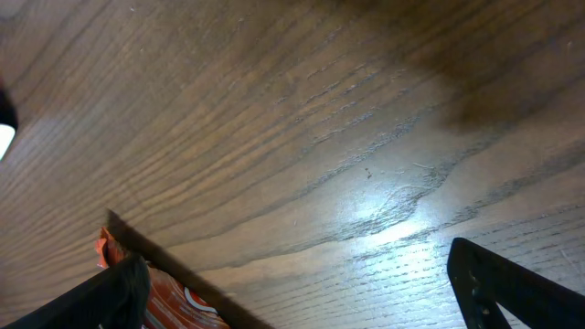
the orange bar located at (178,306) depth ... 0.215 meters
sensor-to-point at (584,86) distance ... 0.106 meters
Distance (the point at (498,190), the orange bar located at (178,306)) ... 0.214 meters
